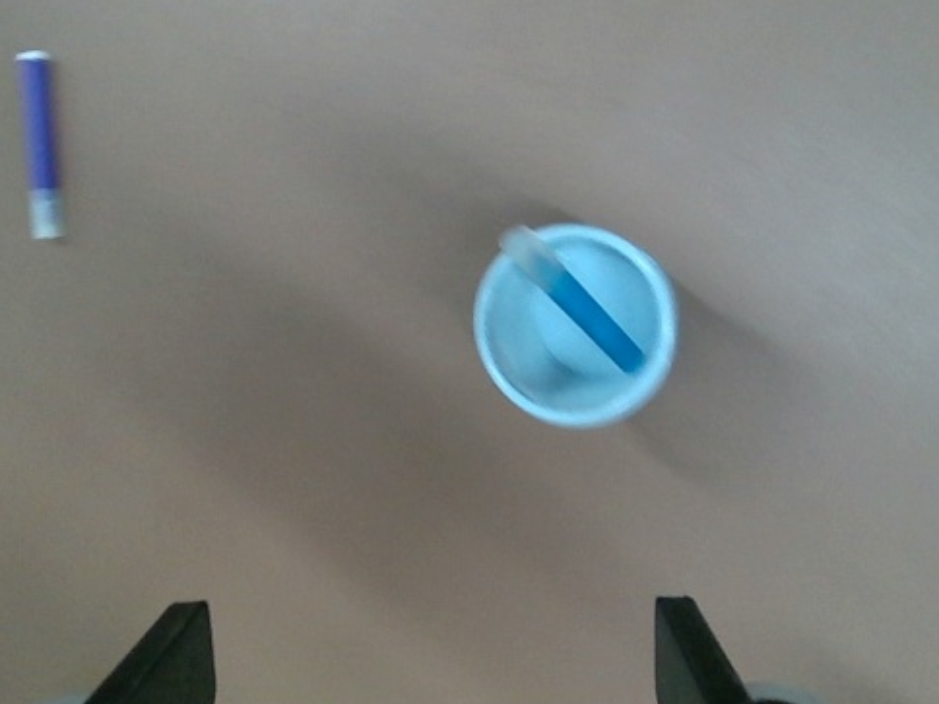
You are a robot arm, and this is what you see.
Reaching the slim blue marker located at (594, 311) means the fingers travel 0.07 m to the right, 0.05 m up and 0.22 m forward.
